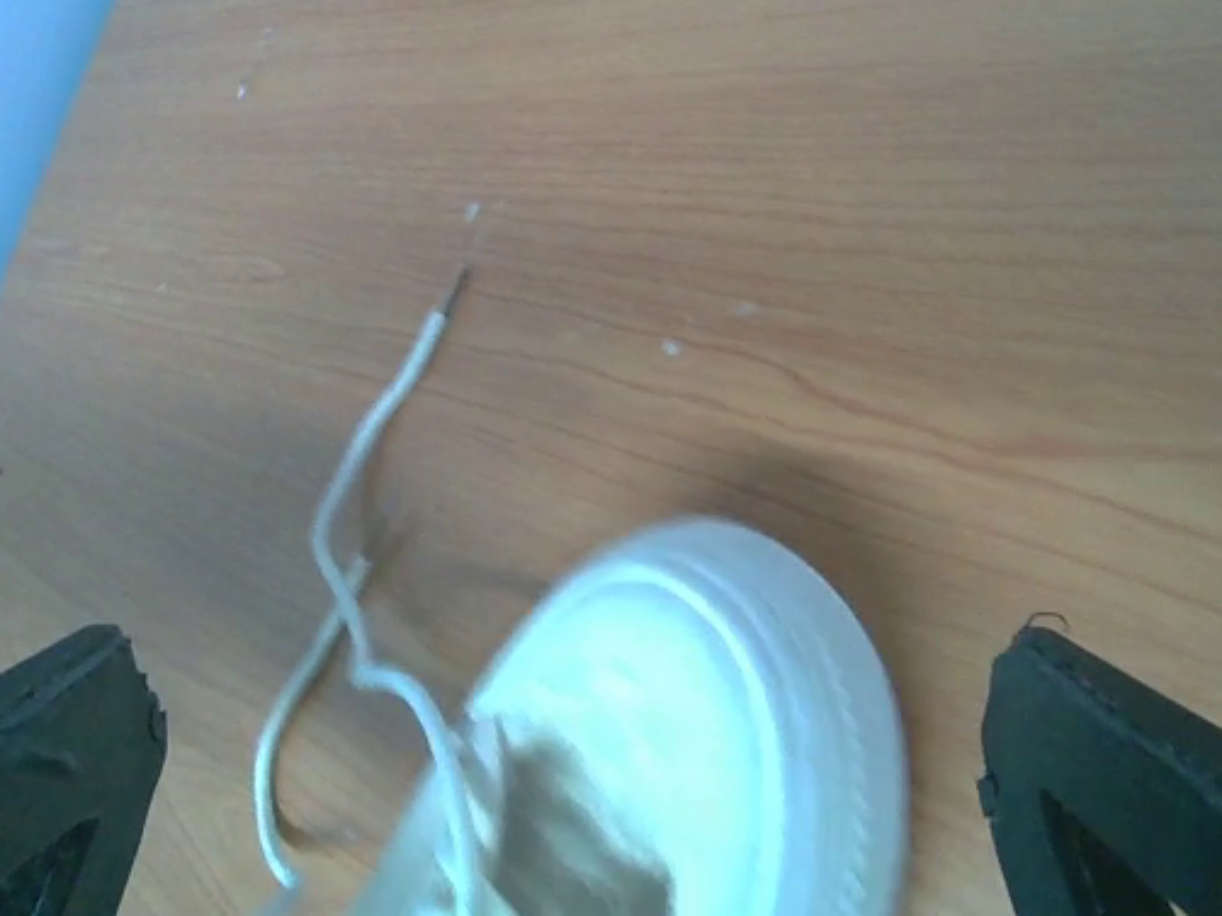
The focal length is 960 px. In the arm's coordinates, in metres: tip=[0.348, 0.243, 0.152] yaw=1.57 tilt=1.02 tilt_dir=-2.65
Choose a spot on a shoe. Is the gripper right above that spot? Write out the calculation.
Shoe: at (683, 732)
Spot straight below the gripper: (976, 715)
Offset right in the picture ≈ -0.041 m
Offset up in the picture ≈ -0.004 m
Picture right, in the arm's axes = (cos(yaw), sin(yaw)) = (cos(1.57), sin(1.57)) = (0.001, 1.000)
Picture up, in the arm's axes = (-sin(yaw), cos(yaw)) = (-1.000, 0.001)
Move = offset right · picture right + offset up · picture up = -0.041 · (0.001, 1.000) + (-0.004) · (-1.000, 0.001) = (0.004, -0.041) m
New position = tip + move = (0.348, 0.243) + (0.004, -0.041) = (0.352, 0.202) m
Length of the move = √(0.004² + (-0.041)²) = 0.041 m
Lined up (within 0.02 m)? 0.041 ≥ 0.02, so no
